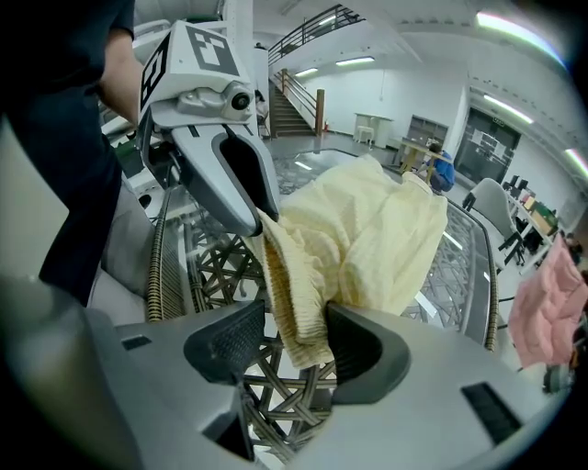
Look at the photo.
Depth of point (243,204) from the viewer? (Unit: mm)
103 mm
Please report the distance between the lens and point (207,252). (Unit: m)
0.167 m
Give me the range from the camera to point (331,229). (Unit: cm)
14.1 cm
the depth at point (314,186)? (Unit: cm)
20.9 cm
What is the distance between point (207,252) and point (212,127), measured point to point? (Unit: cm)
14.6 cm
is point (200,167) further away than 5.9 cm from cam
yes
